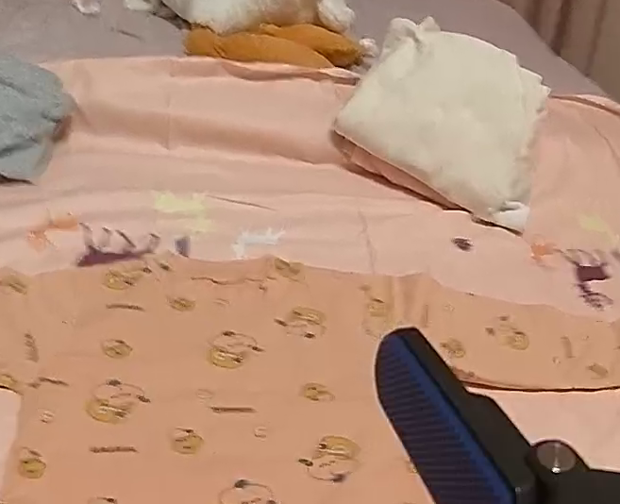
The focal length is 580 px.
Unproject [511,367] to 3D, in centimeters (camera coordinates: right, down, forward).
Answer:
(19.8, 11.2, 52.8)

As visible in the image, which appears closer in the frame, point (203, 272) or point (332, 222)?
point (203, 272)

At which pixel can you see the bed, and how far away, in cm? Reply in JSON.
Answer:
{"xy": [317, 142], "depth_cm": 74.0}

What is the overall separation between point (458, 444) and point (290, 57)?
759mm

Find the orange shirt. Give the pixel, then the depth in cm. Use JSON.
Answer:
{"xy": [214, 458], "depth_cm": 39.7}

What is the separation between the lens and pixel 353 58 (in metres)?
0.861

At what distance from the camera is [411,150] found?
701 millimetres

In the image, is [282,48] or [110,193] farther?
[282,48]

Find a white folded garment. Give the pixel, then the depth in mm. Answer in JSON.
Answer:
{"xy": [441, 127], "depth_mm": 701}

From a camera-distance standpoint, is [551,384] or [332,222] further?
[332,222]

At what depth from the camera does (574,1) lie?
149.7cm

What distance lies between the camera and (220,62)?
0.747 meters

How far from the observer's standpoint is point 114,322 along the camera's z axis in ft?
1.570

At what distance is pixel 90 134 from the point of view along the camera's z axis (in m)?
0.702

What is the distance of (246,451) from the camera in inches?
16.07

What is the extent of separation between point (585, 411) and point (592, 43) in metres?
1.445

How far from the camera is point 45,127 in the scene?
0.637 metres

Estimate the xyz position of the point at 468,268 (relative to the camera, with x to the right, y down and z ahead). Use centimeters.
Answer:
(17.9, 2.2, 63.3)

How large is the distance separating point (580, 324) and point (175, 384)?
435 mm

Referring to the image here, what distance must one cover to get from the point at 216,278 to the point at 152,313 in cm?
7.7
